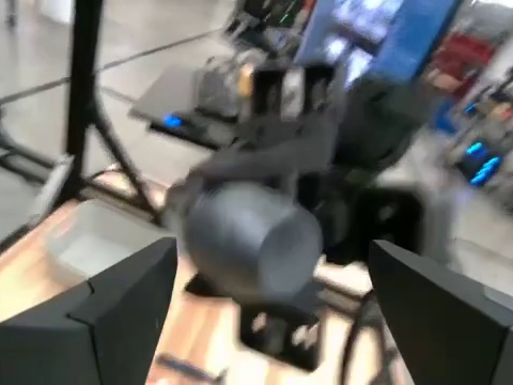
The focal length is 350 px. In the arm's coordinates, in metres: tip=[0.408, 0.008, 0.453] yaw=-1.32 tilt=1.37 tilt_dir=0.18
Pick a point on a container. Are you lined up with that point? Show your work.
Container: at (251, 251)
Where the gripper would land if it went straight down: (263, 272)
Error right in the picture ≈ -0.005 m
Error up in the picture ≈ 0.004 m
Picture right, in the arm's axes = (cos(yaw), sin(yaw)) = (cos(-1.32), sin(-1.32)) = (0.248, -0.969)
Picture up, in the arm's axes = (-sin(yaw), cos(yaw)) = (0.969, 0.248)
Move = error right · picture right + error up · picture up = -0.005 · (0.248, -0.969) + 0.004 · (0.969, 0.248) = (0.003, 0.006) m
Target = tip + move = (0.408, 0.008) + (0.003, 0.006) = (0.411, 0.014) m
Distance to move = √(0.003² + 0.006²) = 0.007 m
Lined up (within 0.02 m)? 0.007 < 0.02, so yes
